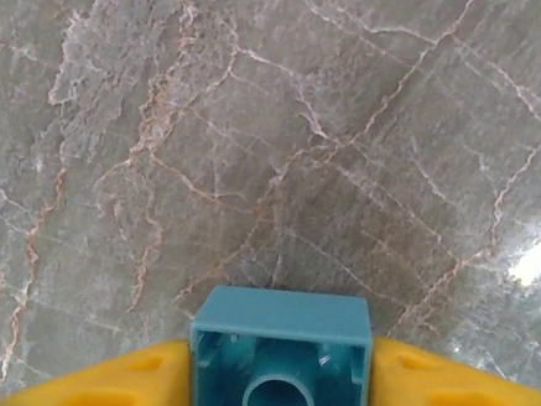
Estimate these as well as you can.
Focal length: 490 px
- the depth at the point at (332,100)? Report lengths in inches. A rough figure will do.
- 4 in.
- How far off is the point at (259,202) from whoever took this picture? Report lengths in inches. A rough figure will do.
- 4 in.
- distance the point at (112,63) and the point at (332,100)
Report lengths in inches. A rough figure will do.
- 2 in.
